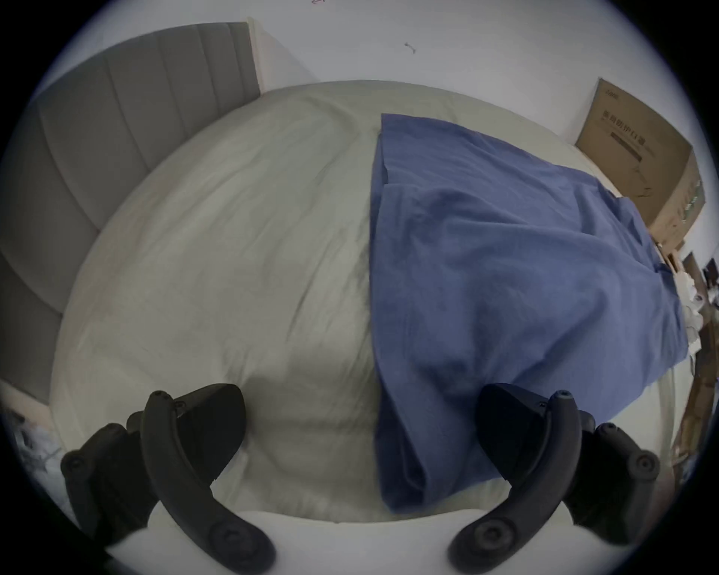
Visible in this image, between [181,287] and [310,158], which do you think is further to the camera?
[310,158]

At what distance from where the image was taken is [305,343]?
8.9cm

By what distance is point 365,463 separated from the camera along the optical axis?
0.216 ft

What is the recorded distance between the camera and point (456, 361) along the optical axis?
8.0 centimetres

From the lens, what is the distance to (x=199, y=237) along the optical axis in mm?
124

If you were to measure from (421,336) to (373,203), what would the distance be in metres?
0.09

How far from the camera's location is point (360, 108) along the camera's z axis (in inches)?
10.57

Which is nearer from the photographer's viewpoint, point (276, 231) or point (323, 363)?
point (323, 363)

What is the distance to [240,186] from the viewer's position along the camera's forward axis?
152mm

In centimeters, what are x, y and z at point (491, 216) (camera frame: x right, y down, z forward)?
(9.3, -5.1, 12.6)

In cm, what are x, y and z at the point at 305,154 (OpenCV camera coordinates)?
(-5.3, -12.9, 17.4)

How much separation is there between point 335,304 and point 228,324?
0.181 feet

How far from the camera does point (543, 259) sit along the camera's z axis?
0.11 meters

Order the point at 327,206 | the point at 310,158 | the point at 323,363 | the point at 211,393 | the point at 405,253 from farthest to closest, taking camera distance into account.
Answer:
the point at 310,158, the point at 327,206, the point at 405,253, the point at 323,363, the point at 211,393

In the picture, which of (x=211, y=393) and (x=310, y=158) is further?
(x=310, y=158)

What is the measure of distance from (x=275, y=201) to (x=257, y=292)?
7.5 cm

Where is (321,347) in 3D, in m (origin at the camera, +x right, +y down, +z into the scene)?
(-0.016, 0.025, 0.088)

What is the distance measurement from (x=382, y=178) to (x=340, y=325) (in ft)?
0.39

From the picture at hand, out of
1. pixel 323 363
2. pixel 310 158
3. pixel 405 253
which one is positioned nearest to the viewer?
pixel 323 363

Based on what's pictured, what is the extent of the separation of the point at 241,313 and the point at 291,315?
2.7 cm

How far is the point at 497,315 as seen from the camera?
0.09 m

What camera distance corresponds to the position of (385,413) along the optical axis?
0.07 meters

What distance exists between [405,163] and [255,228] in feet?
0.44
